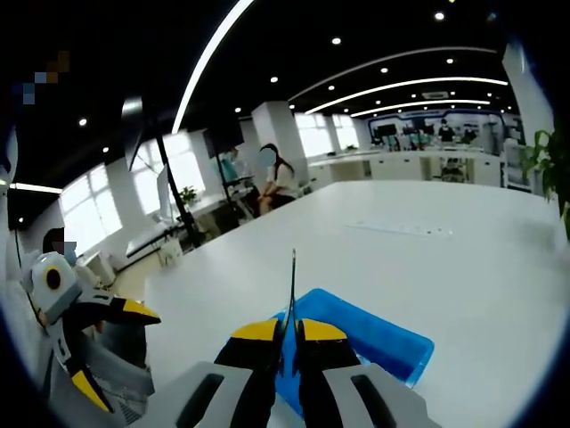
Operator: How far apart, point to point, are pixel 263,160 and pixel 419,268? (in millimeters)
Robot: 2208 millimeters.
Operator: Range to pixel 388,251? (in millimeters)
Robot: 347 millimeters.
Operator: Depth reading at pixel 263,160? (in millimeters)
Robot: 2207 millimeters.
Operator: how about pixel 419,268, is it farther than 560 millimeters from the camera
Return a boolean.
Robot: False
